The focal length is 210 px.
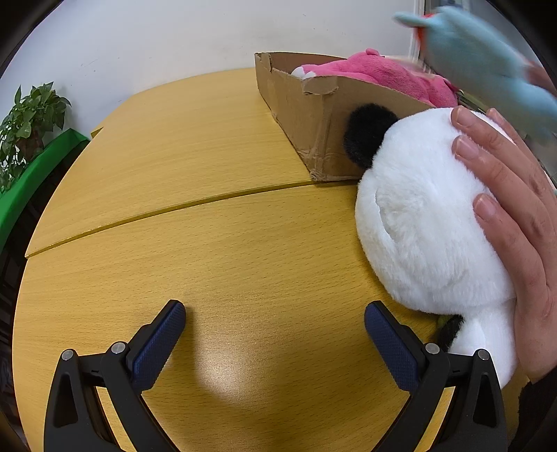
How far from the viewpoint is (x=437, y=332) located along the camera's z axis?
0.102 meters

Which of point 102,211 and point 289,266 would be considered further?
point 102,211

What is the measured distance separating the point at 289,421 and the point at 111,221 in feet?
0.676

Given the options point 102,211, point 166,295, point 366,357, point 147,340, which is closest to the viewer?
point 147,340

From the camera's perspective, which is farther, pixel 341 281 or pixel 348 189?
pixel 348 189

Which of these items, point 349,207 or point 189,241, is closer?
point 189,241

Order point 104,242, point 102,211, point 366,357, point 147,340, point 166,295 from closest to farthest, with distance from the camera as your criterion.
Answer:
point 147,340
point 366,357
point 166,295
point 104,242
point 102,211

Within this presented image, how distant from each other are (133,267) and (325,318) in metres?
0.133

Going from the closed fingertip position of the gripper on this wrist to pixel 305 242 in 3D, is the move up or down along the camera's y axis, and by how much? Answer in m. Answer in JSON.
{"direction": "up", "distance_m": 0.033}

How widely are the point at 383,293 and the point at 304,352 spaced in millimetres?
62

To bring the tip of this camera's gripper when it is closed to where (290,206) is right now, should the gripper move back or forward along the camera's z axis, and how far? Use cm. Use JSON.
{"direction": "forward", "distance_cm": 3.1}

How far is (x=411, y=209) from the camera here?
0.080 meters

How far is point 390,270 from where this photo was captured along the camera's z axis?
0.098m

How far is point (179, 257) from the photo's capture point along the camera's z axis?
0.440 ft

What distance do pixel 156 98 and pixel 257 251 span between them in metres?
0.578

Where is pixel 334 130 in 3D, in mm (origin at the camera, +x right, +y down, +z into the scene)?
(44, -82, 141)

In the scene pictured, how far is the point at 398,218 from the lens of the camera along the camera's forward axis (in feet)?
0.288

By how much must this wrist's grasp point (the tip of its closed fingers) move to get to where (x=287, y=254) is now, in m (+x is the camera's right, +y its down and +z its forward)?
(0.007, -0.026, 0.006)

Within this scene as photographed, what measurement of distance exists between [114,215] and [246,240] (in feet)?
0.440

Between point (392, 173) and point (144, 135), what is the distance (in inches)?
13.33

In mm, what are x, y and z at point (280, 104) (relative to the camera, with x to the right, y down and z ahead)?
(5, -152, 205)

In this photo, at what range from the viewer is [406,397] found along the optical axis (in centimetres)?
8.0

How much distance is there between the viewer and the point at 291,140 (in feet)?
0.681

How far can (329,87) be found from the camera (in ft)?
0.375

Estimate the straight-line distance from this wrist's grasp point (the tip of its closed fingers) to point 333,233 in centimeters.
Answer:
5.9

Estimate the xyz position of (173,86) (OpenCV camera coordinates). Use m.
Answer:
(-0.336, -0.509, 0.507)

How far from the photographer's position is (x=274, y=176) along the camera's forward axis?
0.601 feet
